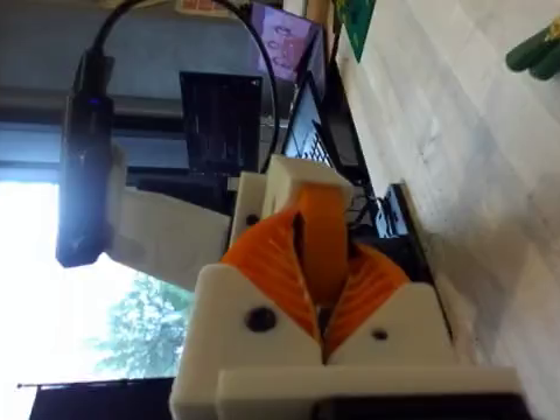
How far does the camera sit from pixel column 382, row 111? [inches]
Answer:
21.9 in from the camera.
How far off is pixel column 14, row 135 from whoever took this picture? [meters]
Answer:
Around 3.143 m.
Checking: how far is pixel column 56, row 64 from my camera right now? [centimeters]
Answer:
It's roughly 291.9 cm from the lens.
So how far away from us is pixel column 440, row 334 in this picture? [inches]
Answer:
Roughly 5.6 in from the viewpoint.
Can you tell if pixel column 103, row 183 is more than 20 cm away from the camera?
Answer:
yes
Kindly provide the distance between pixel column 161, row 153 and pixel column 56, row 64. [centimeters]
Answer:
Straight line: 87.9 cm.
